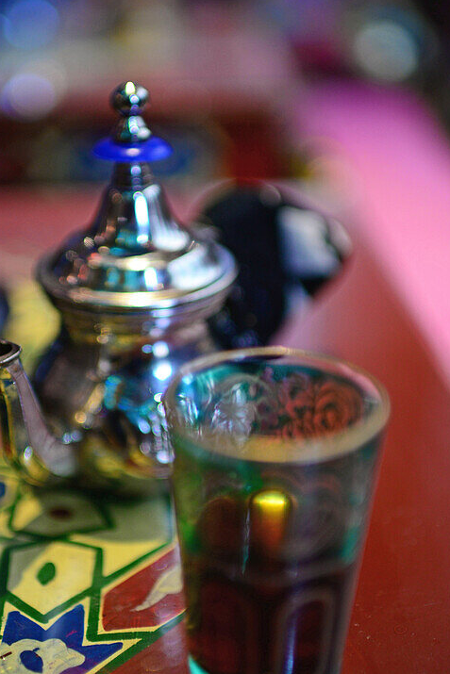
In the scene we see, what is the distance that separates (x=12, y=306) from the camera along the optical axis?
706mm

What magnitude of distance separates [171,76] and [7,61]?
0.41m

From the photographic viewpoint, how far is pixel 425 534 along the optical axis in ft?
1.48

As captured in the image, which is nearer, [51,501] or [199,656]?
[199,656]

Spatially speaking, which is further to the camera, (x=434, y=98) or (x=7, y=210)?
(x=434, y=98)

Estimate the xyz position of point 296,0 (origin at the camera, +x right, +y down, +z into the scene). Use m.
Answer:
(0.29, -1.38, 3.71)

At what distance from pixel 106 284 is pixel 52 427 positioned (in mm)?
77

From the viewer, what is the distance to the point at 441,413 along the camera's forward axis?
568 mm

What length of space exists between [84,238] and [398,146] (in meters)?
2.45

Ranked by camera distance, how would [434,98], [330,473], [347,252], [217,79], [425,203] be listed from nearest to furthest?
[330,473], [347,252], [217,79], [425,203], [434,98]

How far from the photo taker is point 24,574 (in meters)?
0.41

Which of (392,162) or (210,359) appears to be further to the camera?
(392,162)

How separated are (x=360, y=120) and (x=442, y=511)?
108 inches

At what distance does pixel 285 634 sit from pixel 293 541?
37 mm

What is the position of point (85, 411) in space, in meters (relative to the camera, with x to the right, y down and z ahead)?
(-0.07, 0.04, 0.44)

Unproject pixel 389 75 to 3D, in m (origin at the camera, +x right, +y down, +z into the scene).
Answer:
(0.60, -0.96, 3.34)

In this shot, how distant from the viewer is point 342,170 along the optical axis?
7.78 feet

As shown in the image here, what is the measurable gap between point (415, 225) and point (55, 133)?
2.86ft

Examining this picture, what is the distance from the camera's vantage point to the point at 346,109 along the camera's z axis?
3185mm

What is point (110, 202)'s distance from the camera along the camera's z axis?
1.48 ft

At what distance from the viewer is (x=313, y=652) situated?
1.08 ft

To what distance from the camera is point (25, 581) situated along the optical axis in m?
0.41

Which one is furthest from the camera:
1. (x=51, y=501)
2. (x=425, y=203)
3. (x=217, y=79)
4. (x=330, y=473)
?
(x=425, y=203)
